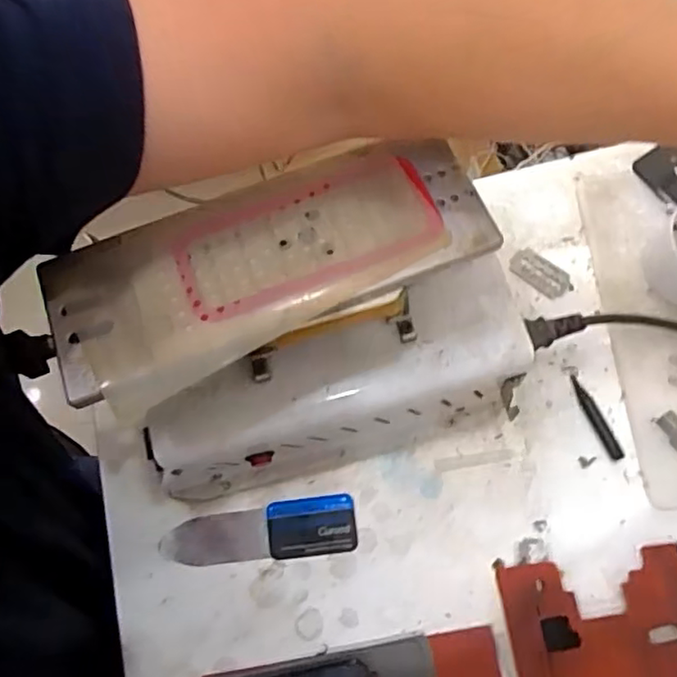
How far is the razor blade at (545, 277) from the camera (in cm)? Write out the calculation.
Endpoints: (513, 256), (568, 292)
Real span ≈ 4.7 cm
Span in the image = √((568 - 513)² + (292 - 256)²) = 66 px
Focal length ≈ 630 px
Depth = focal length · real span / span in the image = 630 · 4.7 / 66 = 44.9 cm
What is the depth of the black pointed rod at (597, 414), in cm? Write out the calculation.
Endpoints: (571, 375), (620, 460)
Real span ≈ 6.3 cm
Span in the image = √((620 - 571)² + (460 - 375)²) = 98 px
Depth = focal length · real span / span in the image = 630 · 6.3 / 98 = 40.5 cm
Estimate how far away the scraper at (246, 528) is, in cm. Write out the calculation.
Endpoints: (160, 544), (355, 521)
Real span ≈ 12.2 cm
Span in the image = √((355 - 160)² + (544 - 521)²) = 196 px
Depth = focal length · real span / span in the image = 630 · 12.2 / 196 = 39.2 cm
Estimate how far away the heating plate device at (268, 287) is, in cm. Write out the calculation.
Endpoints: (62, 381), (503, 240)
Real span ≈ 26.0 cm
Span in the image = √((503 - 62)² + (381 - 240)²) = 463 px
Depth = focal length · real span / span in the image = 630 · 26.0 / 463 = 35.4 cm
